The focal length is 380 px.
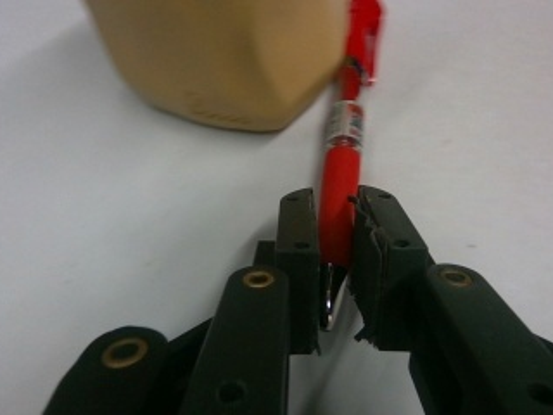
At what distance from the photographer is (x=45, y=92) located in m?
0.150

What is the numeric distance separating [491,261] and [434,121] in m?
0.054

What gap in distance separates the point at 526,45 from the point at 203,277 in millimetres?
158

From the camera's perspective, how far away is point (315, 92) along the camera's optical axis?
130mm

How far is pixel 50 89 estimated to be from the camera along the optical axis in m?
0.151

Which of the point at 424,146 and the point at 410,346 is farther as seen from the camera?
the point at 424,146

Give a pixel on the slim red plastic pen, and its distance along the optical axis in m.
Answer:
(339, 173), 0.098 m

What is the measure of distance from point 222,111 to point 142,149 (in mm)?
34

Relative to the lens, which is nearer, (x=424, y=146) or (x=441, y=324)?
(x=441, y=324)

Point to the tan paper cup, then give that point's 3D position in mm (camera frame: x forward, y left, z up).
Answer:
(216,59), at (104, 16, 40)

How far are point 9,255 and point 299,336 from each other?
0.314 feet

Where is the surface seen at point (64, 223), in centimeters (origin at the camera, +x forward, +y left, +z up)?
(12.1, 6.6, -0.5)

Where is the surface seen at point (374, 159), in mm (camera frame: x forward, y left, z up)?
(126, -33, 16)

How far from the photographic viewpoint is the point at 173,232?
0.118 meters

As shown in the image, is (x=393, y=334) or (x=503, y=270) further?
(x=503, y=270)

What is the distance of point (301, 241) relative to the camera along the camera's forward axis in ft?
0.246

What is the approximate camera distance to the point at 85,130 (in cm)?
14.0

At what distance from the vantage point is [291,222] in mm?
83

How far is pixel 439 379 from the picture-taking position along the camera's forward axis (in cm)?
6.2
